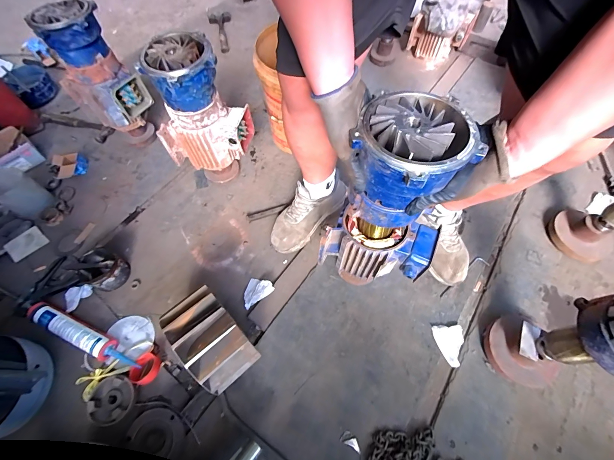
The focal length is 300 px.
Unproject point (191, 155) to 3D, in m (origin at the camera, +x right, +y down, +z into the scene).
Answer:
(-0.344, -0.224, 0.882)

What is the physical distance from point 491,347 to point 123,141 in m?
1.46

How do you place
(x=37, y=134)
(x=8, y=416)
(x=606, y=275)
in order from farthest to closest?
(x=37, y=134), (x=606, y=275), (x=8, y=416)

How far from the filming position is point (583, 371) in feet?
2.41

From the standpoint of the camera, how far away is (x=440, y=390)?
0.72 m

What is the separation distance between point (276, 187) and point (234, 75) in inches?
32.25

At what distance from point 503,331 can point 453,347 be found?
4.93 inches

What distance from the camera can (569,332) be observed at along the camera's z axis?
601 millimetres

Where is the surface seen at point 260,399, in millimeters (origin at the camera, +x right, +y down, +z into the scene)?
(-115, 417, 724)

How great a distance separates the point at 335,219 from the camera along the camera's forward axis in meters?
0.95

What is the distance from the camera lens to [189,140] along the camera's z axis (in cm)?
82.2

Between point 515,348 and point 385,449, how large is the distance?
1.268ft

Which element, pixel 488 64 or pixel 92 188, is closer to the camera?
pixel 92 188

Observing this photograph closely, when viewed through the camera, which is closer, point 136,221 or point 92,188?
point 136,221

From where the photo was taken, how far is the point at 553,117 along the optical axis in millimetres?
335

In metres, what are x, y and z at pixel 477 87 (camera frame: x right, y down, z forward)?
(0.746, -0.623, 1.289)

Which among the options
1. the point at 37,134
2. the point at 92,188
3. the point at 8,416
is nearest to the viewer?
the point at 8,416

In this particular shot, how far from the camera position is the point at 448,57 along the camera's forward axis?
1409 mm

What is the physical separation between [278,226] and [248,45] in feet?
3.96

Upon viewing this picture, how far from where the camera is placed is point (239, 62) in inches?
59.59

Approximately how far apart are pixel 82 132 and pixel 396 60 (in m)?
1.43

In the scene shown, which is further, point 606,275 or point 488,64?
point 488,64

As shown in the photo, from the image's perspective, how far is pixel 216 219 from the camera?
0.98m
